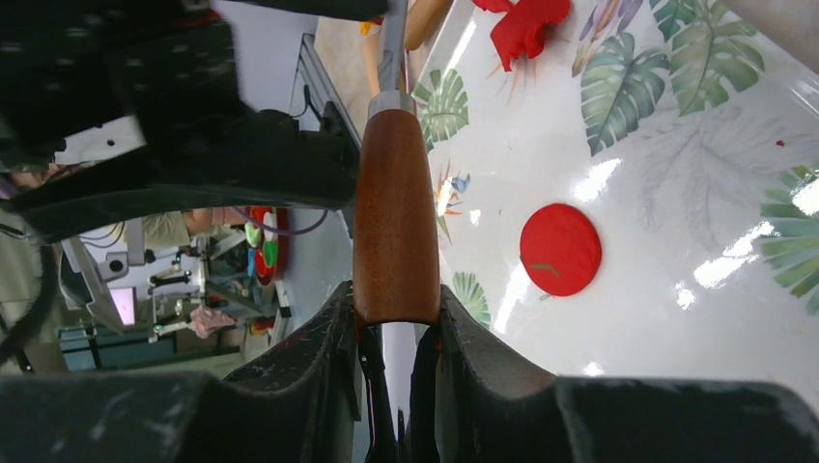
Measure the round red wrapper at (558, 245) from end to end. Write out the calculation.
True span ≈ 6.2 cm
Edges: (540, 209), (580, 289)
Span in the image = √((580 − 540)² + (289 − 209)²) = 89 px
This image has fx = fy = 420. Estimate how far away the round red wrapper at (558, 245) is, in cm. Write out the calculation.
Distance = focal length × true span ÷ span in the image = 420 × 6.2 ÷ 89 = 29.3 cm
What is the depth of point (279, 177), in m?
0.17
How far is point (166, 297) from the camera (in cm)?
309.8
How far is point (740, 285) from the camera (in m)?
0.20
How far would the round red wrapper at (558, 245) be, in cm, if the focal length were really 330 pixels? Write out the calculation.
Distance = focal length × true span ÷ span in the image = 330 × 6.2 ÷ 89 = 23.0 cm
